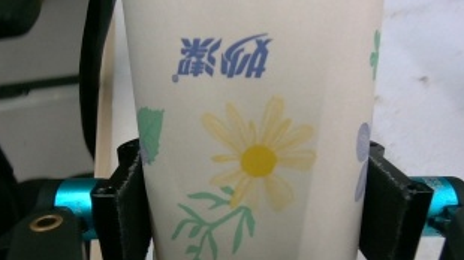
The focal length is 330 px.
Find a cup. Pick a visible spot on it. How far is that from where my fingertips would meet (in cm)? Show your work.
Where the fingertips would meet: at (246, 202), depth ≈ 11.2 cm
Cup: at (253, 69), depth ≈ 6.4 cm
Ahead = object depth - fingertip depth = 6.4 - 11.2 = -4.8 cm
Right of the fingertips ≈ -0.2 cm
Down from the fingertips ≈ -3.0 cm
Total distance = sqrt(ahead^2 + right^2 + down^2) = sqrt((-4.8)^2 + (-0.2)^2 + (-3.0)^2) = 5.7 cm
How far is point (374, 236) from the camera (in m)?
0.088
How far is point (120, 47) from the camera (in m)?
0.334
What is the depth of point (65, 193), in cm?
8.3
